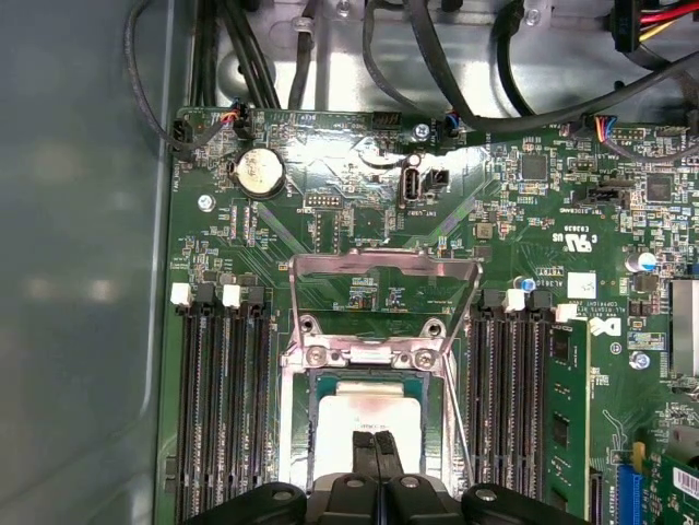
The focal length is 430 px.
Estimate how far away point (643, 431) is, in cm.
19.0
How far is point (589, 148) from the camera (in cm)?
19.6
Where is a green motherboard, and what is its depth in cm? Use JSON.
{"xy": [367, 263], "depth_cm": 19.1}
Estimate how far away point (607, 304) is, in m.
0.19
